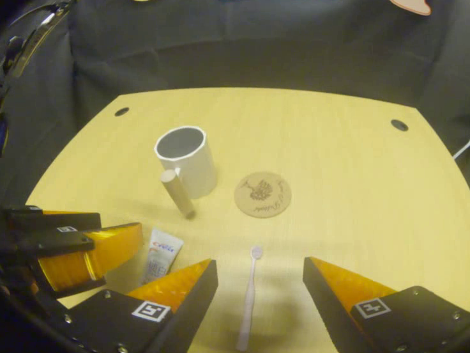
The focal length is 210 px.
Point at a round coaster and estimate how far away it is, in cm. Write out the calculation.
Pixel: (262, 190)
Opposite edges: (234, 195), (291, 195)
Span in pixels = 291 - 234 = 57 px
Real span ≈ 9.1 cm
Depth = focal length × real span / span in pixels = 210 × 9.1 / 57 = 33.5 cm
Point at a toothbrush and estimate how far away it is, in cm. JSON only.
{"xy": [256, 251], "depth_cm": 25.7}
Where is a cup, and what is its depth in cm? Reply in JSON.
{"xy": [182, 146], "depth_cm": 32.4}
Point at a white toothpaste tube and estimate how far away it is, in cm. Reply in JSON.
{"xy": [165, 245], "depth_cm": 23.2}
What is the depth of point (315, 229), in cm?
28.1
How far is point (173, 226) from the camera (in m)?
0.28
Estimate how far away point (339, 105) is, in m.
0.55
